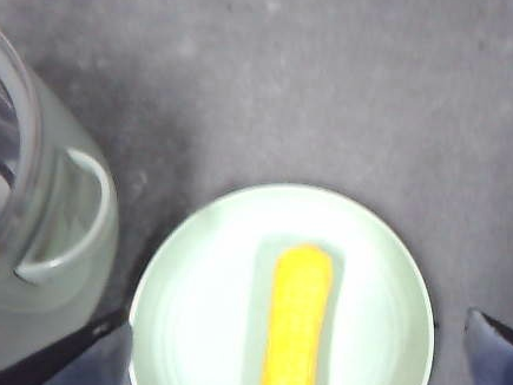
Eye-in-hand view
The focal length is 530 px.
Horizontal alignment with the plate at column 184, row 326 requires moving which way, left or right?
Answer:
left
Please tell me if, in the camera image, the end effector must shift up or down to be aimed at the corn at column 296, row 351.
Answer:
down
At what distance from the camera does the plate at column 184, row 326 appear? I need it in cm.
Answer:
37.4 cm
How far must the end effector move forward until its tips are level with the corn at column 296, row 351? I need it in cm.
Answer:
16.2 cm
